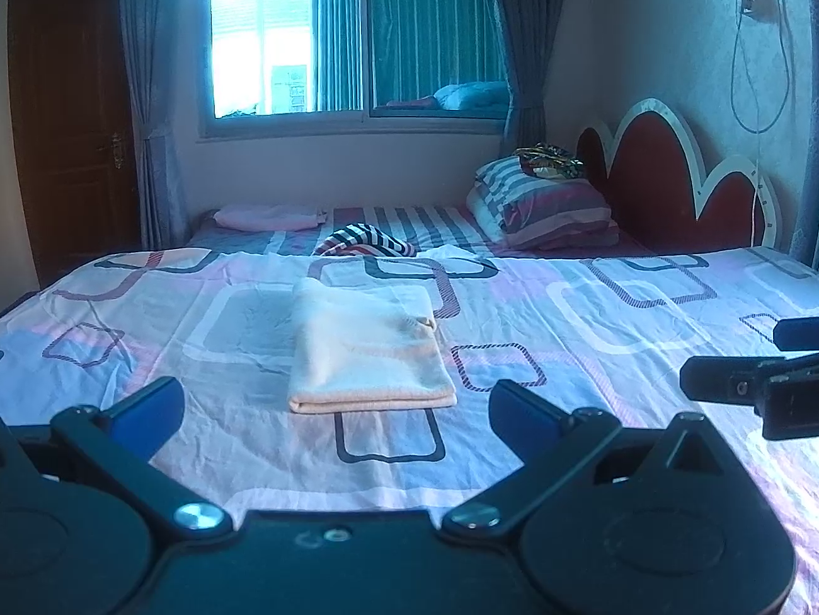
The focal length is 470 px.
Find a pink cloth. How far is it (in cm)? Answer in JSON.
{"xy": [266, 218], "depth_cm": 209.5}
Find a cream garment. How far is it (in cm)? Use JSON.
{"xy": [366, 347], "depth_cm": 55.6}
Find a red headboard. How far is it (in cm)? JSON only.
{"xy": [666, 183], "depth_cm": 145.1}
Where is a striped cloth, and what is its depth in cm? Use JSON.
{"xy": [366, 241], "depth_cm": 136.3}
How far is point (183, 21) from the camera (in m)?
2.045
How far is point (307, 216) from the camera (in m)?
2.144
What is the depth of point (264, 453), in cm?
41.4
